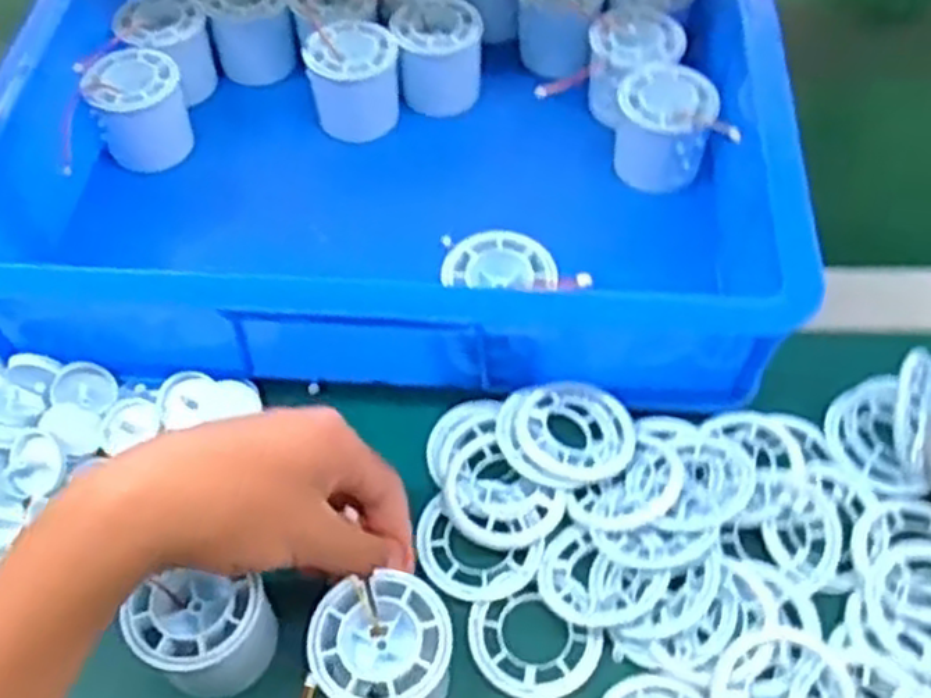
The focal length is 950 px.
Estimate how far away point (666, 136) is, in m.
0.54
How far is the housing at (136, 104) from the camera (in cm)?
57.9
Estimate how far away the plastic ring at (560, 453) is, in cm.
45.7
